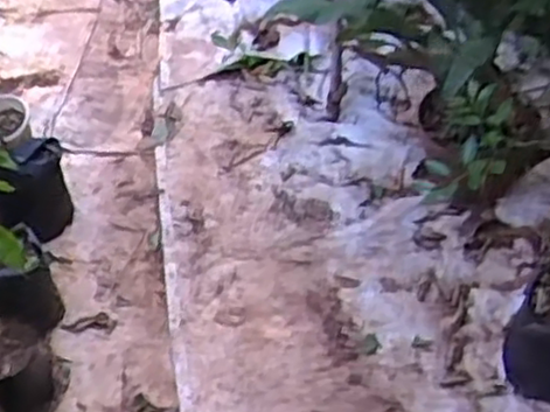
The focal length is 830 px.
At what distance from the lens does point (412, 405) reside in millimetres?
1740

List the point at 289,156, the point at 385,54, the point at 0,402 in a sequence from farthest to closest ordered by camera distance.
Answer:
1. the point at 289,156
2. the point at 385,54
3. the point at 0,402

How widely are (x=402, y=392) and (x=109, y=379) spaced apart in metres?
0.621

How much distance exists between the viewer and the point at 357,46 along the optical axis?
1.929 metres

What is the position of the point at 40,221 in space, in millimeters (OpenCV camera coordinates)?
(-559, 36, 1951)

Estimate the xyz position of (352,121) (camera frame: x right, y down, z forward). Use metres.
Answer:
(0.211, -0.232, 2.330)

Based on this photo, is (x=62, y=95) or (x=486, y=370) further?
(x=62, y=95)

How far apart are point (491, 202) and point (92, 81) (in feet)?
4.486

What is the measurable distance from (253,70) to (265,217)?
66.9 cm

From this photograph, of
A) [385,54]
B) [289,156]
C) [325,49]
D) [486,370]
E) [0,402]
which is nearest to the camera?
[0,402]

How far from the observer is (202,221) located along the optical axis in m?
2.129

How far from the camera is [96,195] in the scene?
2.199m

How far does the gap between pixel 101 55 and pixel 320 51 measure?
79.2 cm

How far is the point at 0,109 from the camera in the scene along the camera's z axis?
2.285 m

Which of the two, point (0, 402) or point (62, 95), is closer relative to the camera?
point (0, 402)

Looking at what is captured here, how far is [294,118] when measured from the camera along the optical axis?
2.368 metres

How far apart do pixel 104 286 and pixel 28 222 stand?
0.239 m

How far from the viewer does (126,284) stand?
6.492 feet

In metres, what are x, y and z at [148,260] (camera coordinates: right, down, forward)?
(-0.312, 0.136, 2.053)

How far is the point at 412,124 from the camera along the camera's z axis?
7.402 feet

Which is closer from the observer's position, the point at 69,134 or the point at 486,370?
the point at 486,370

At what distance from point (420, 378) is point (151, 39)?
164.1cm

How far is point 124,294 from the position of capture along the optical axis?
1.955 meters
